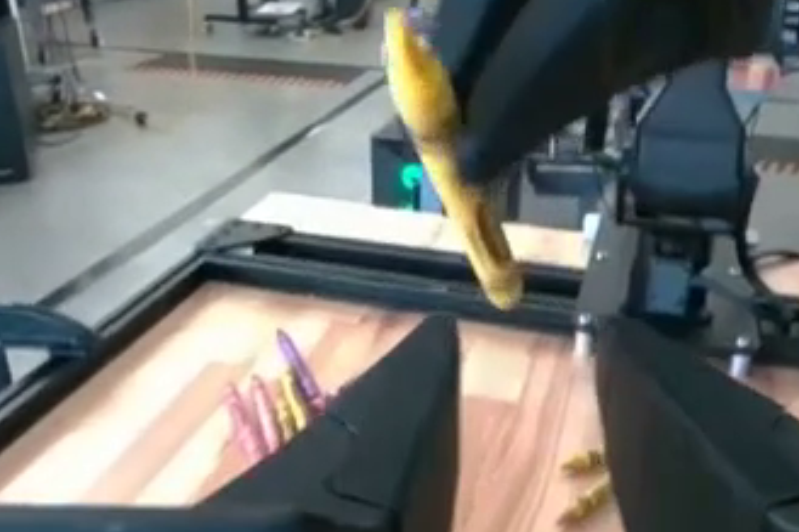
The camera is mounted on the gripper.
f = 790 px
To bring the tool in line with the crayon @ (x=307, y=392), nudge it left.
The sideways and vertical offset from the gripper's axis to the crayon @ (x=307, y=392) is 11 cm left and 22 cm down.
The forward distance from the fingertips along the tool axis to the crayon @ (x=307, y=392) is 34 cm.
